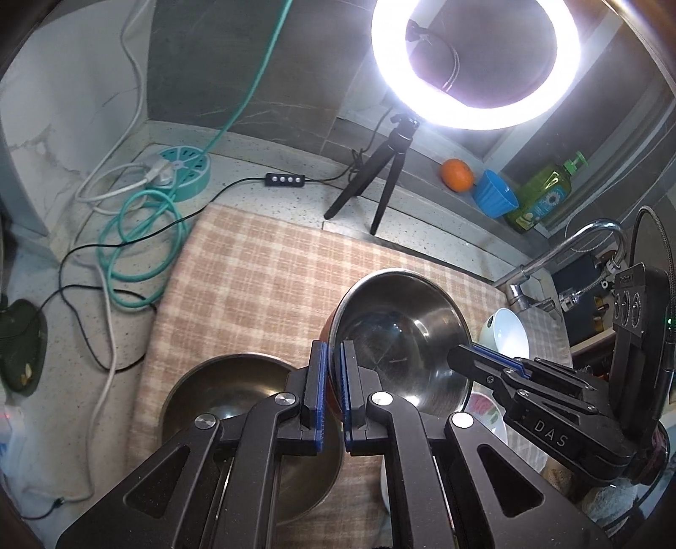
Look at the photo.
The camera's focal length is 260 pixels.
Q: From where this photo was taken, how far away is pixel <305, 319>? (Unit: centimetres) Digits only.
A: 29.1
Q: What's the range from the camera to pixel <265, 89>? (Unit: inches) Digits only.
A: 12.5
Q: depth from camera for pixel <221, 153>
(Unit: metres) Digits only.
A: 0.404
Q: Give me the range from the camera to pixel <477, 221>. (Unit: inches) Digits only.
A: 20.4
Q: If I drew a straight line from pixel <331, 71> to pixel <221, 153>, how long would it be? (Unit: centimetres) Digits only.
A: 24.3
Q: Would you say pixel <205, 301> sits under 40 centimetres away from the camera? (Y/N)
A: Y
